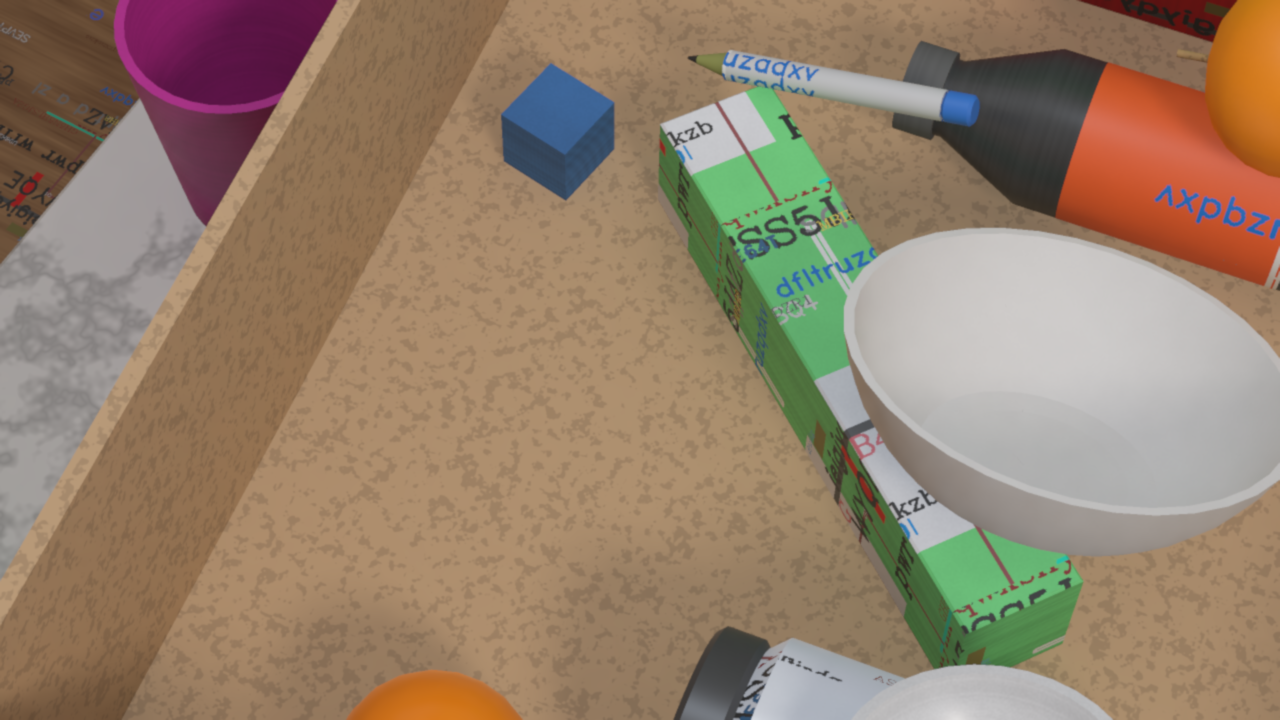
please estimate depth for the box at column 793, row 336 Approximately 81.0 centimetres.
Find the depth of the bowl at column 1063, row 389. 80.4 centimetres, roughly.
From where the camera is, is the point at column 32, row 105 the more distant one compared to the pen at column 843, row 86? Yep.
